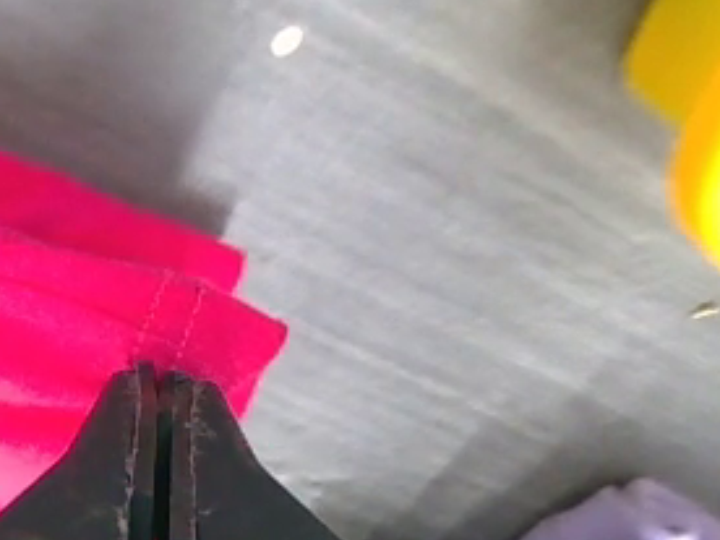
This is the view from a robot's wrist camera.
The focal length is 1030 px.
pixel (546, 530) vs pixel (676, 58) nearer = Pixel (676, 58)
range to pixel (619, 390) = 26.6 cm
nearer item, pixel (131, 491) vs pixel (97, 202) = Pixel (131, 491)
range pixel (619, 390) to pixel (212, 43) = 13.6 cm
